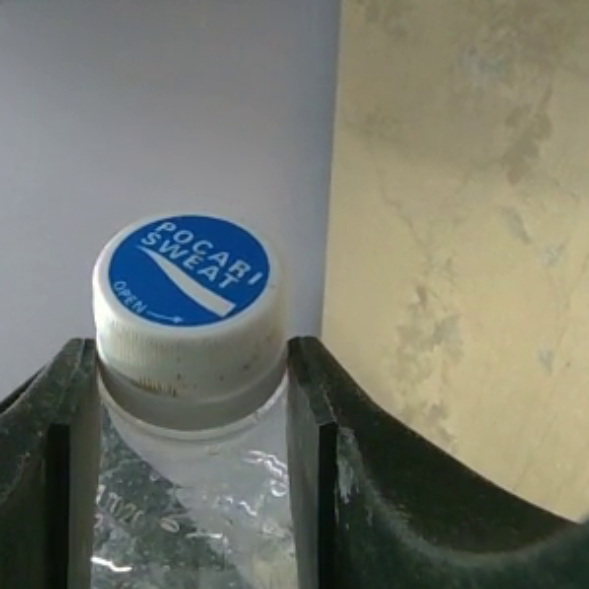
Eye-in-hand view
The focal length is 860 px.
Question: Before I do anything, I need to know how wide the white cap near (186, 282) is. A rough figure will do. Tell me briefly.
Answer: Best guess: 0.03 meters.

